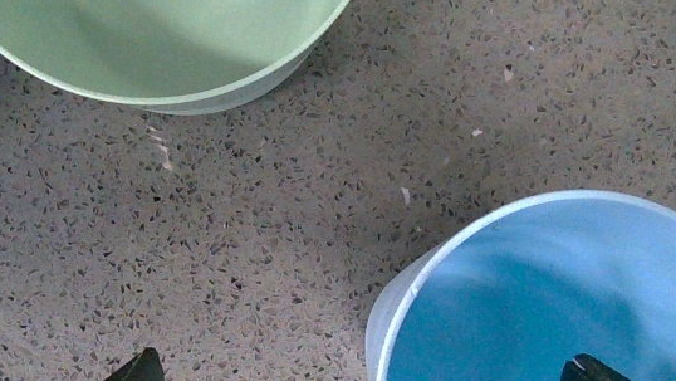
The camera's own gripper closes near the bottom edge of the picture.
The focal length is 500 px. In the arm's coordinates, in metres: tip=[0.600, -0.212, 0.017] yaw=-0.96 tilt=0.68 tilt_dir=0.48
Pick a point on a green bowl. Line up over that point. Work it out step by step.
Green bowl: at (151, 16)
Going straight down, the gripper lands at: (357, 369)
Error right in the picture ≈ -0.058 m
Error up in the picture ≈ 0.111 m
Picture right, in the arm's axes = (cos(yaw), sin(yaw)) = (cos(-0.96), sin(-0.96)) = (0.574, -0.819)
Picture up, in the arm's axes = (-sin(yaw), cos(yaw)) = (0.819, 0.574)
Move = error right · picture right + error up · picture up = -0.058 · (0.574, -0.819) + 0.111 · (0.819, 0.574) = (0.058, 0.111) m
New position = tip + move = (0.600, -0.212) + (0.058, 0.111) = (0.658, -0.101) m
Length of the move = √(0.058² + 0.111²) = 0.125 m
Lined up before the move (within 0.02 m)? 0.125 ≥ 0.02, so no
